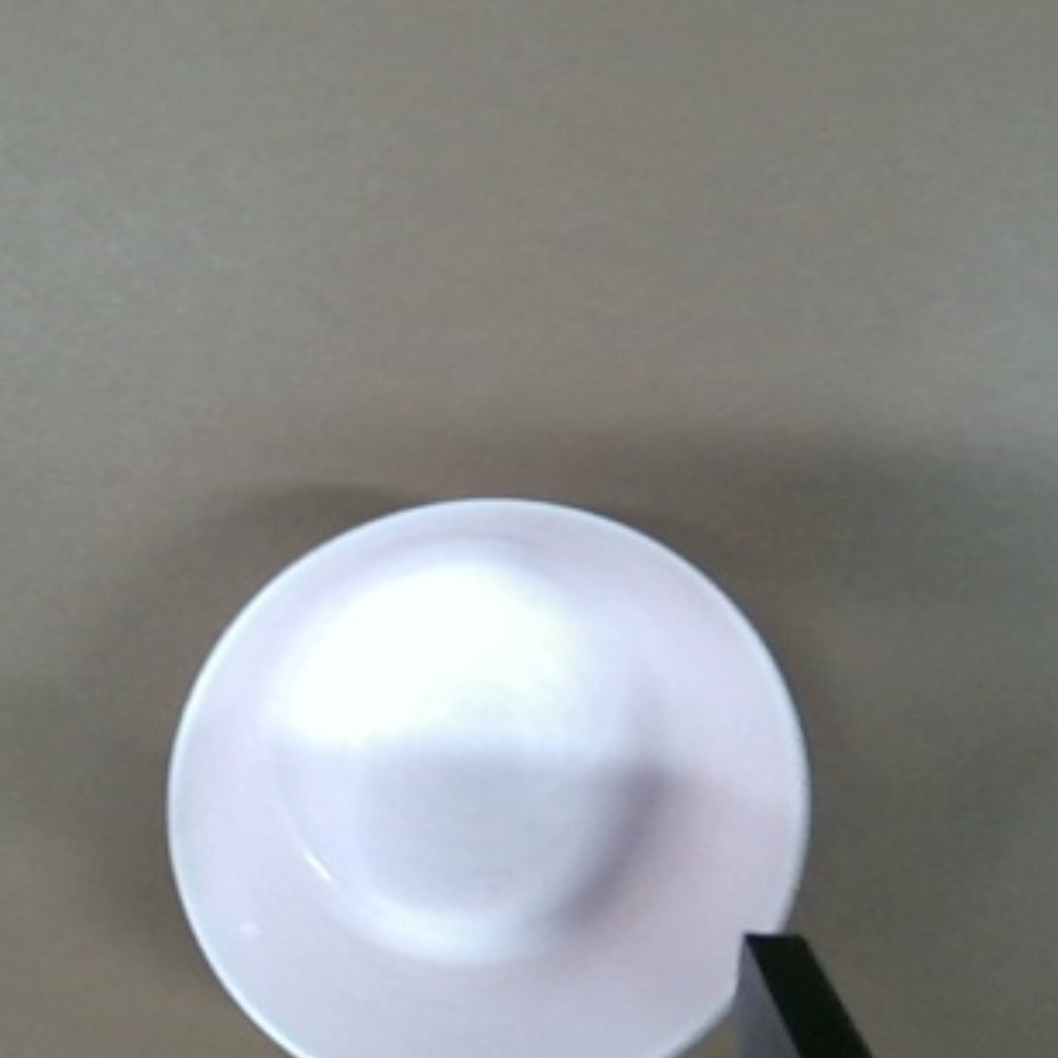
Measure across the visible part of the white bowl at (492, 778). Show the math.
Actual span ≈ 12.3 cm
Edges: (170, 808), (805, 808)
Span in the image = 805 - 170 = 635 px
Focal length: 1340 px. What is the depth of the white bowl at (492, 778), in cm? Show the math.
Distance = focal length * actual span / span in the image = 1340 * 12.3 / 635 = 26.0 cm
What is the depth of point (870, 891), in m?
0.299
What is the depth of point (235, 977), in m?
0.252
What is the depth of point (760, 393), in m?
0.286
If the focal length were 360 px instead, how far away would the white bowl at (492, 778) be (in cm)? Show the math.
Distance = focal length * actual span / span in the image = 360 * 12.3 / 635 = 7.0 cm
